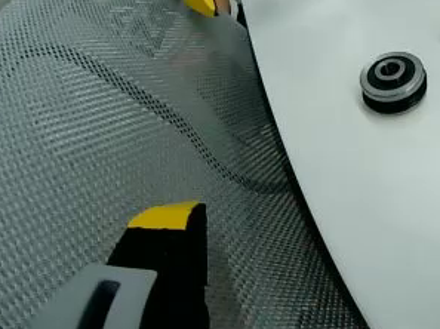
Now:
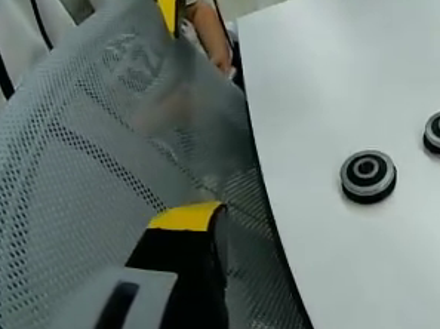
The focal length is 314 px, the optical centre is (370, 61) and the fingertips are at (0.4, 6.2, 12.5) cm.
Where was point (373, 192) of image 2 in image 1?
[399, 97]
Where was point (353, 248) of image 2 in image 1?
[379, 165]
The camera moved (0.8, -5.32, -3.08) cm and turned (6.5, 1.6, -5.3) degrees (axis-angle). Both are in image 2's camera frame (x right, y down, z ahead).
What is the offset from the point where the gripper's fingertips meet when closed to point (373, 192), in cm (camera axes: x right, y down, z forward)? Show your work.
Same point in image 1: (399, 97)
Lens distortion: too large to triangulate
Estimated depth ≈ 21.6 cm
Right of the camera ≈ 0.2 cm
Down from the camera ≈ 9.6 cm
From the fingertips = (right, down, depth) − fingertips = (0.2, 9.6, 21.6) − (0.4, 6.2, 12.5) = (-0.2, 3.4, 9.1) cm
Between the fingers? no
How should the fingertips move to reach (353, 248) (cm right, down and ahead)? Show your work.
Same point in image 1: (379, 165)
Lens distortion: too large to triangulate
Estimated depth ≈ 19.2 cm
Right of the camera ≈ -1.2 cm
Down from the camera ≈ 13.0 cm
From the fingertips = (right, down, depth) − fingertips = (-1.2, 13.0, 19.2) − (0.4, 6.2, 12.5) = (-1.6, 6.8, 6.7) cm
Between the fingers? no
